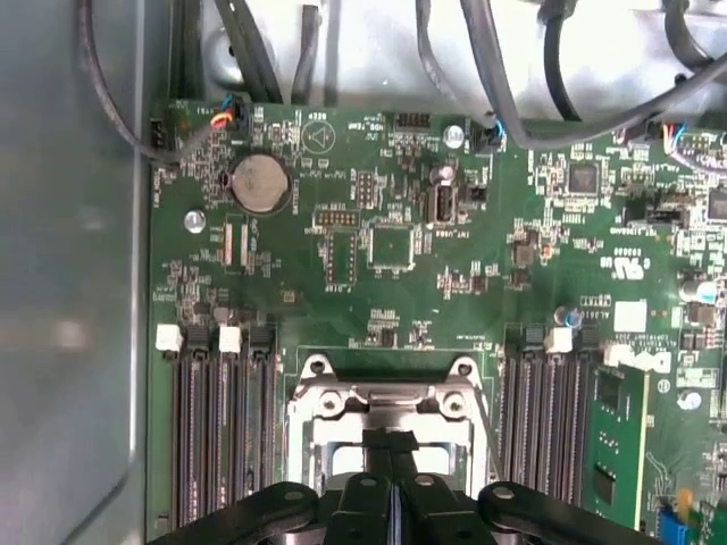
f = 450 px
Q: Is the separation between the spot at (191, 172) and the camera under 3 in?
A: nope
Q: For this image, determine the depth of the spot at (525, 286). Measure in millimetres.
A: around 176 mm
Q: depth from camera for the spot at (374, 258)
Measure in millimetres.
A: around 171 mm
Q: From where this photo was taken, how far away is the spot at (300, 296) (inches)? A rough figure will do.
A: around 7 in
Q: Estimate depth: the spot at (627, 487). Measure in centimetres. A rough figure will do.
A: around 15 cm
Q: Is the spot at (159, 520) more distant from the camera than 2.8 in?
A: yep
